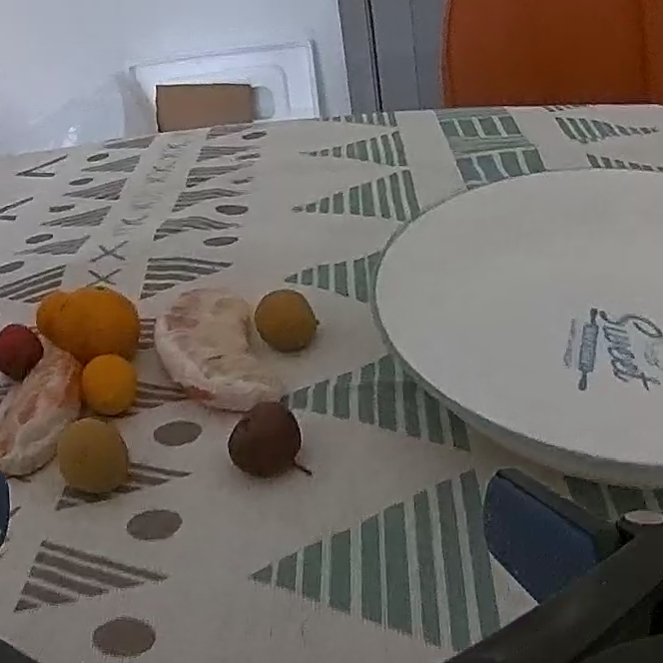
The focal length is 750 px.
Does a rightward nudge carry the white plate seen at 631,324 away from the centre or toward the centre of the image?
away from the centre
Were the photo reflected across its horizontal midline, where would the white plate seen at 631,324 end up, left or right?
right
